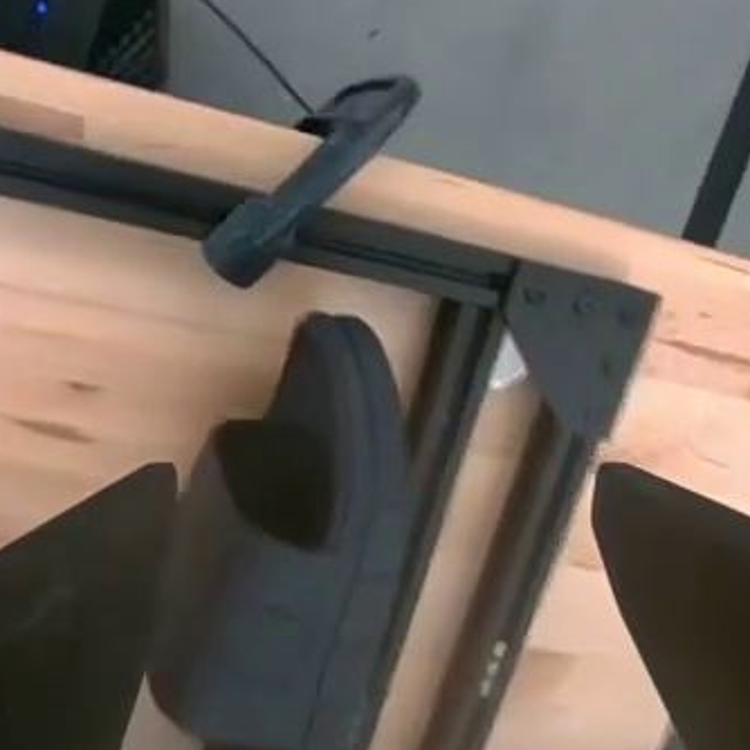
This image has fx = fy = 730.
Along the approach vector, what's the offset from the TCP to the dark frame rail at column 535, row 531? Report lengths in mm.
Around 156 mm.
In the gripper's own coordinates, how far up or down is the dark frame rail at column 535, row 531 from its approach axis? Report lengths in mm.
Down 112 mm.
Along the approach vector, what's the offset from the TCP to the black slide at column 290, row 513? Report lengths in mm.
Around 90 mm.
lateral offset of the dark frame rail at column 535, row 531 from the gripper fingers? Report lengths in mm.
Right 74 mm.
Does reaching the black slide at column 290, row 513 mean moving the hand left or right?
Left.
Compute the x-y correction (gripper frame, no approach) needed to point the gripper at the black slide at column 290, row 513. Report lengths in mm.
Left 22 mm, down 62 mm.
